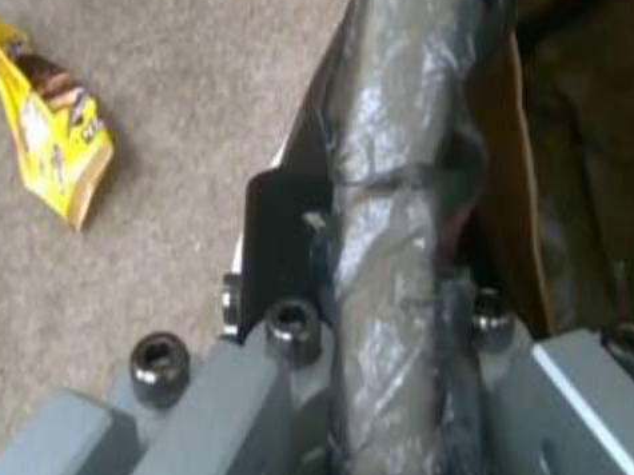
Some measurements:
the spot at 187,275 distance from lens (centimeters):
45.6
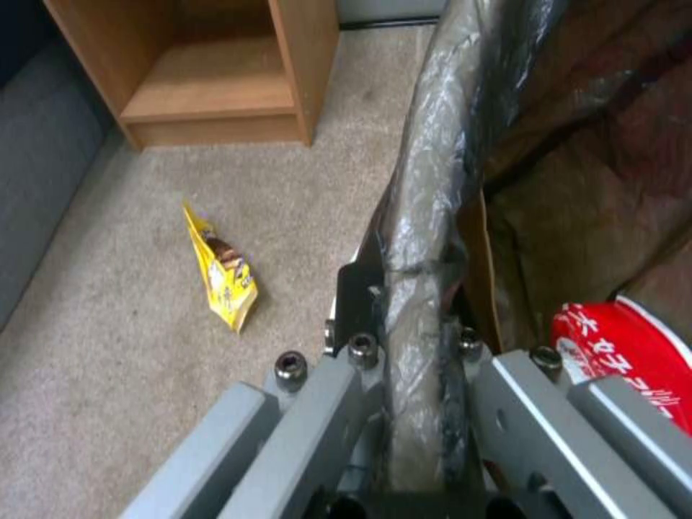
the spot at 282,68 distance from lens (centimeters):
69.0
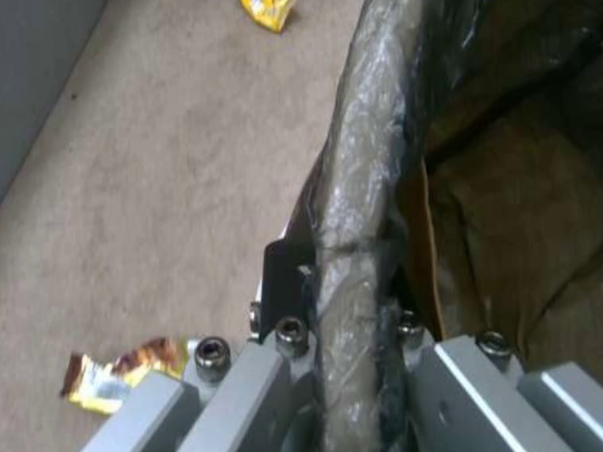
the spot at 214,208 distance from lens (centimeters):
57.0
